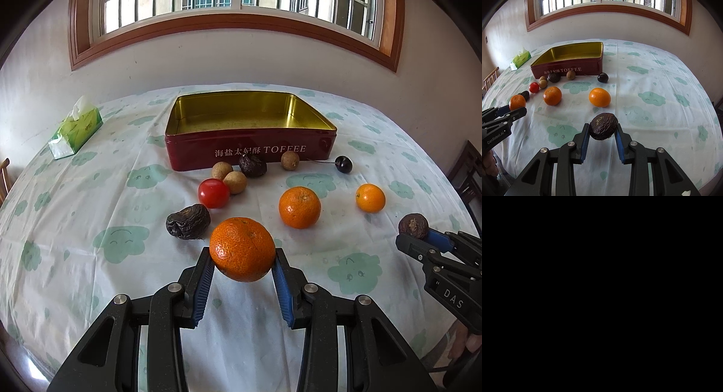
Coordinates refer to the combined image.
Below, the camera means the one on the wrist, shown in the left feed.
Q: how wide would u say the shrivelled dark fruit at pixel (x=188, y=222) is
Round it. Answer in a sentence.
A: The true width of the shrivelled dark fruit at pixel (x=188, y=222) is 0.04 meters.
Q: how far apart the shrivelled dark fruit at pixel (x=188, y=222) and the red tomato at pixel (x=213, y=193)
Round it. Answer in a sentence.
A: Taking depth into account, the shrivelled dark fruit at pixel (x=188, y=222) and the red tomato at pixel (x=213, y=193) are 0.04 meters apart.
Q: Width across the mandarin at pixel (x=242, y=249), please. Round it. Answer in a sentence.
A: To grasp the mandarin at pixel (x=242, y=249), the gripper must open about 0.04 meters.
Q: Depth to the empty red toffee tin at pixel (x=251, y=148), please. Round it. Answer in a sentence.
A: The estimated depth of the empty red toffee tin at pixel (x=251, y=148) from the camera is 0.22 meters.
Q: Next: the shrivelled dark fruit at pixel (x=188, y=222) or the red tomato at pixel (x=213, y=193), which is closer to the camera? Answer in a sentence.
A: Comparing the shrivelled dark fruit at pixel (x=188, y=222) with the red tomato at pixel (x=213, y=193), the nearer to the camera is the shrivelled dark fruit.
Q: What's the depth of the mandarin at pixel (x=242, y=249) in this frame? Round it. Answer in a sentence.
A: The camera is separated from the mandarin at pixel (x=242, y=249) by 0.10 meters.
